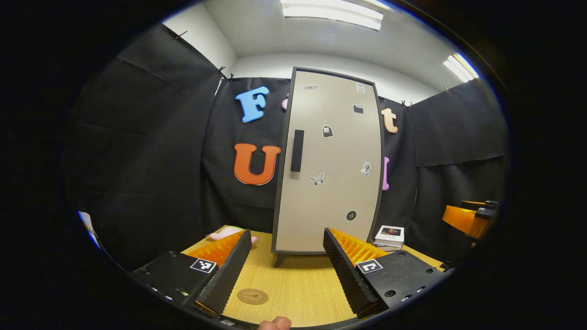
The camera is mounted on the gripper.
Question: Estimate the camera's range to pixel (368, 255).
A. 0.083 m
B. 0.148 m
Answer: A

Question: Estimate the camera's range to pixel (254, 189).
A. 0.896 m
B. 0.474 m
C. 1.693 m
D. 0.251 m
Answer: A

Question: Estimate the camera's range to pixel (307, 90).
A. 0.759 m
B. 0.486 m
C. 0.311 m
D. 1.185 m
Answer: B

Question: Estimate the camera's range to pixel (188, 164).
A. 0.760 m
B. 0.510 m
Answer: A

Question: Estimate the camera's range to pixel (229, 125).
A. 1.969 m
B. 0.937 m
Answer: B

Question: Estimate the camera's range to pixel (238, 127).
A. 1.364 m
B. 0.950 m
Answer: B

